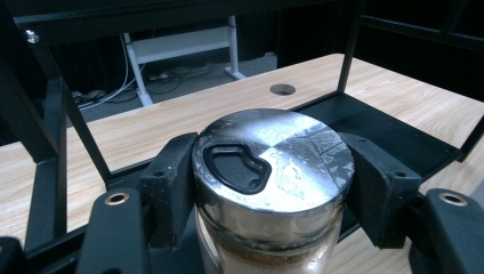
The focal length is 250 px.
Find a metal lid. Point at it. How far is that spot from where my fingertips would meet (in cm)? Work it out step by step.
Where the fingertips would meet: pixel (263, 153), depth ≈ 11.4 cm
Metal lid: pixel (274, 166), depth ≈ 7.1 cm
Ahead = object depth − fingertip depth = 7.1 − 11.4 = -4.3 cm
Right of the fingertips ≈ 0.0 cm
Down from the fingertips ≈ 0.1 cm
Straight-line distance = √(ahead² + right² + down²) = √((-4.3)² + 0.0² + 0.1²) = 4.3 cm
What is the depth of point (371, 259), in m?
0.217
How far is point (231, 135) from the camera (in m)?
0.083
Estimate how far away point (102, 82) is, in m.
1.807
